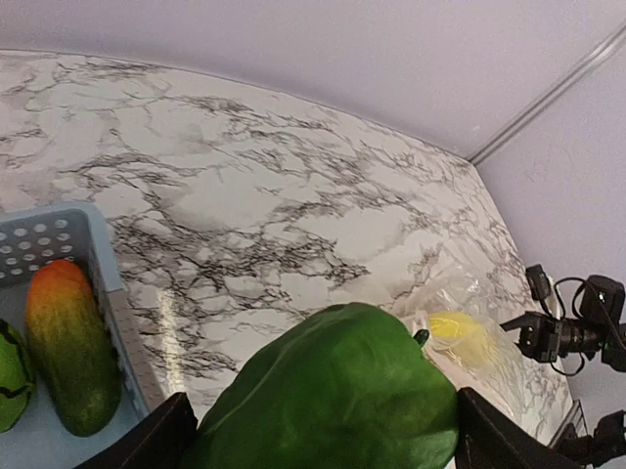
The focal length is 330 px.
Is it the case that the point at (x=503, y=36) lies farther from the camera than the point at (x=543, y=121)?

no

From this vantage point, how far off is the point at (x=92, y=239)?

16.6 cm

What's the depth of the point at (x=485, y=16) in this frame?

45.7 cm

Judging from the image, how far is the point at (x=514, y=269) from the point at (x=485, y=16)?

54.1 cm

